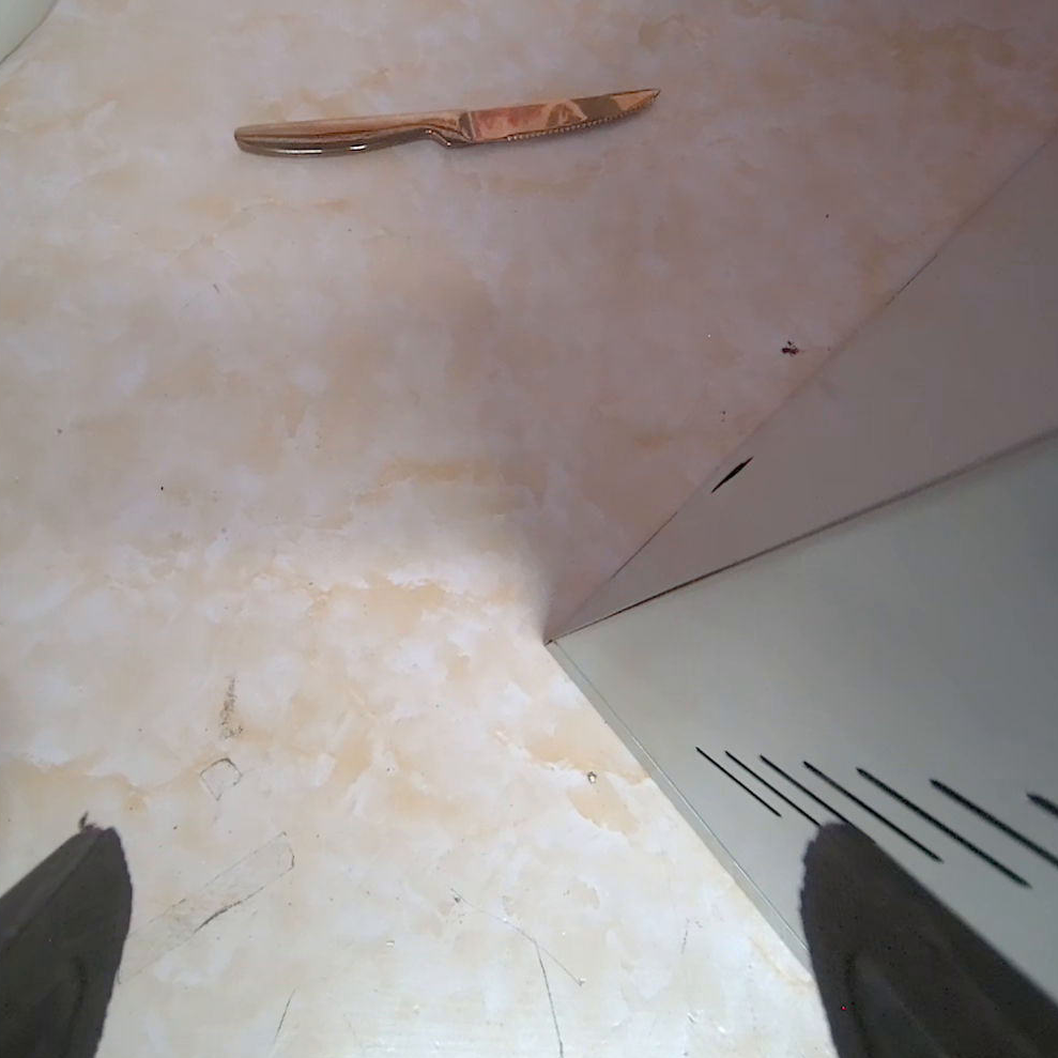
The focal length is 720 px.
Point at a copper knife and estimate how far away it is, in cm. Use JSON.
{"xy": [564, 115], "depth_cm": 36.5}
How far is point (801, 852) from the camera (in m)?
0.195
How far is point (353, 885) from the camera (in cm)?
26.5
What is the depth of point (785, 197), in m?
0.368
